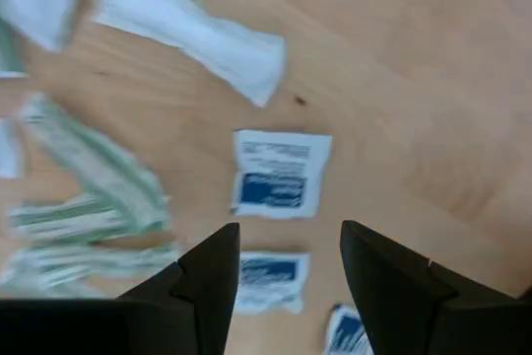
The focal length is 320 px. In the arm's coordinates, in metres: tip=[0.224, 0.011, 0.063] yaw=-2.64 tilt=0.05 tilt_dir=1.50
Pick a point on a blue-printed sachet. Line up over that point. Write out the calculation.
Blue-printed sachet: at (280, 173)
Going straight down, the gripper lands at: (280, 165)
Offset right in the image ≈ 0.000 m
Offset up in the image ≈ -0.004 m
Image right, in the arm's axes = (cos(yaw), sin(yaw)) = (cos(-2.64), sin(-2.64)) = (-0.877, -0.481)
Image up, in the arm's axes = (-sin(yaw), cos(yaw)) = (0.481, -0.877)
Move = offset right × image right + offset up × image up = 0.000 × (-0.877, -0.481) + (-0.004) × (0.481, -0.877) = (-0.002, 0.004) m
Goal = tip + move = (0.224, 0.011) + (-0.002, 0.004) = (0.222, 0.015) m
Distance to move = √((-0.002)² + 0.004²) = 0.004 m
Lined up before moving (within 0.02 m)? 0.004 < 0.02, so yes
